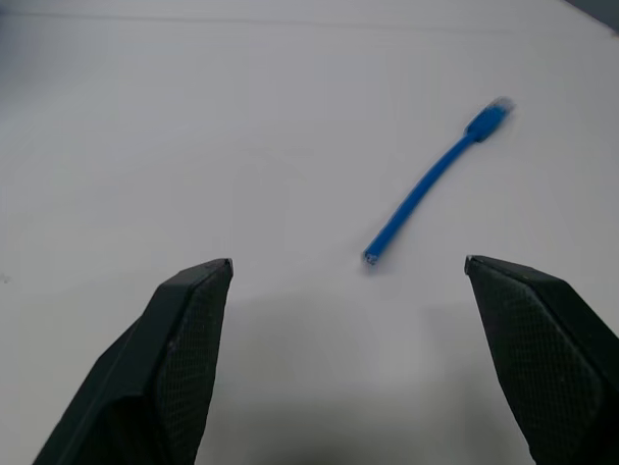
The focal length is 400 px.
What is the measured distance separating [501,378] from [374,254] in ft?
0.20

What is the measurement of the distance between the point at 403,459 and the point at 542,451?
1.72 inches

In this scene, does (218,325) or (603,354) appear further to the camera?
(218,325)

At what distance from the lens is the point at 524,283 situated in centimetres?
7.6

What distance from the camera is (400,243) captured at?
15.6 centimetres

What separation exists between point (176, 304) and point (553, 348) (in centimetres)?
6.5

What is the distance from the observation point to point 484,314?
9.6 centimetres

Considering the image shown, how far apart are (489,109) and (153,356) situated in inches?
8.21

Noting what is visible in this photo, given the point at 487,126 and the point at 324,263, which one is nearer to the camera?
the point at 324,263

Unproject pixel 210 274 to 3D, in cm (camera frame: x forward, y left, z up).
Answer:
(8.7, 2.1, -0.9)

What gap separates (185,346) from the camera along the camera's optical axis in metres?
0.07

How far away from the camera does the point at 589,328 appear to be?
6.5 centimetres

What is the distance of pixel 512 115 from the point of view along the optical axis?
222 mm

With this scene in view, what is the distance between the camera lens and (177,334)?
6.6 cm

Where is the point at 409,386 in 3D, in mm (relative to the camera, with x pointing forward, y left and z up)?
(116, -29, -45)

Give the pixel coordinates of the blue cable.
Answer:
(427,184)

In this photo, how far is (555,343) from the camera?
6.7 centimetres
